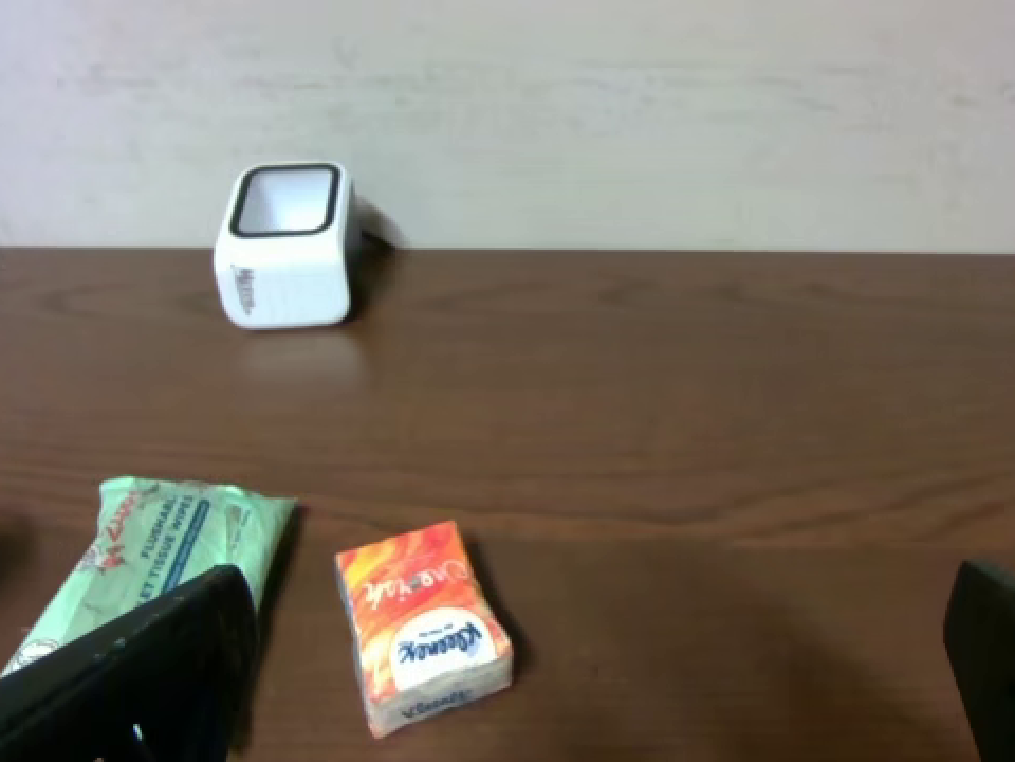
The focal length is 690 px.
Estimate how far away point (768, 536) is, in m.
0.322
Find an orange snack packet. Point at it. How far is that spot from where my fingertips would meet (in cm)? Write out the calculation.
Where the fingertips would meet: pixel (590, 630), depth ≈ 9.5 cm
Orange snack packet: pixel (432, 642), depth ≈ 24.2 cm
Ahead = object depth − fingertip depth = 24.2 − 9.5 = 14.7 cm
Right of the fingertips ≈ -5.6 cm
Down from the fingertips ≈ 5.8 cm
Total distance = √(ahead² + right² + down²) = √(14.7² + (-5.6)² + 5.8²) = 16.8 cm
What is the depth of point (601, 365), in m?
0.447
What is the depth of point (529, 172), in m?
0.564
